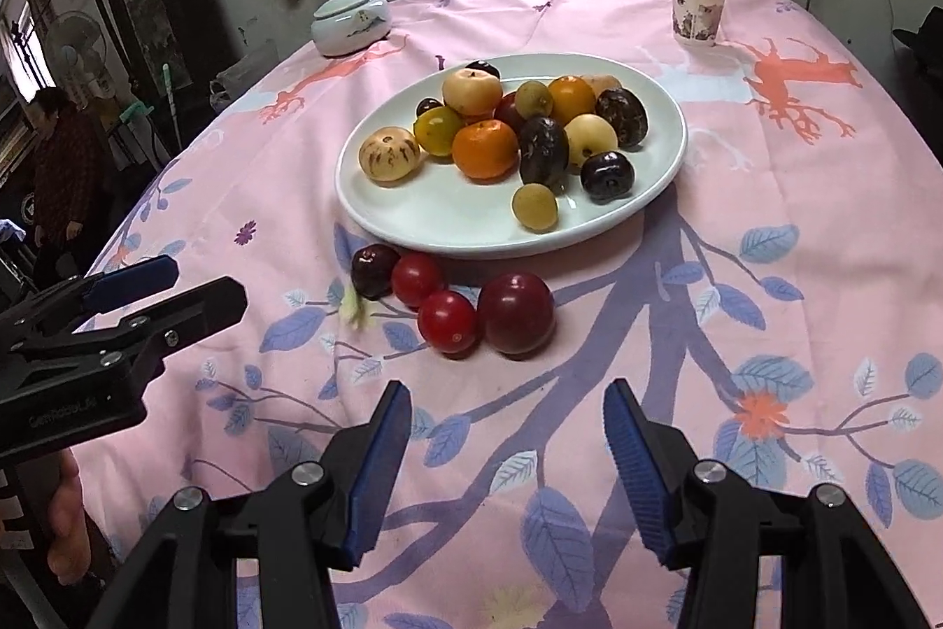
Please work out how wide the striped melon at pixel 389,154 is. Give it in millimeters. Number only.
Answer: 45
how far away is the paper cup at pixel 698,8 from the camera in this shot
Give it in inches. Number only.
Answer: 15
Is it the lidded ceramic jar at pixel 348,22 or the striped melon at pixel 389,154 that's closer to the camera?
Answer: striped melon
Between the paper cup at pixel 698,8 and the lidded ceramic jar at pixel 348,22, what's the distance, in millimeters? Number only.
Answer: 495
